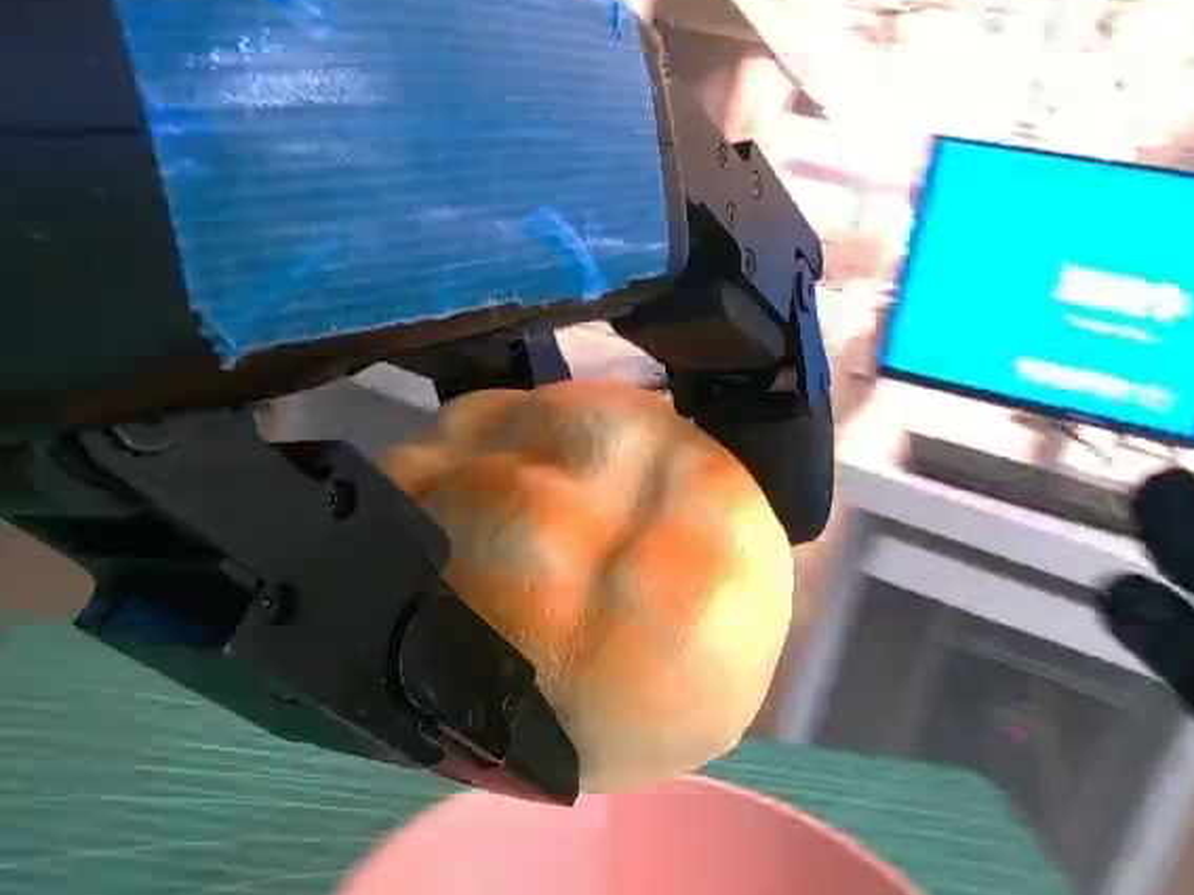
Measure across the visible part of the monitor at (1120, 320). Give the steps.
True span ≈ 34.8 cm
Endpoints: (1105, 423), (1144, 167)
Span in pixels = √((1144 − 1105)² + (423 − 167)²) = 259 px
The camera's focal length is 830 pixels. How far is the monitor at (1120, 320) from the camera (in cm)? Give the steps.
Depth = focal length × true span ÷ span in pixels = 830 × 34.8 ÷ 259 = 111.5 cm
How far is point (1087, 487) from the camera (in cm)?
119.2
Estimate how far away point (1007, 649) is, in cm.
127.8
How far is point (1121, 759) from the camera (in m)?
1.275
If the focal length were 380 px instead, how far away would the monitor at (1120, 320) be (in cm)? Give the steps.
Depth = focal length × true span ÷ span in pixels = 380 × 34.8 ÷ 259 = 51.1 cm
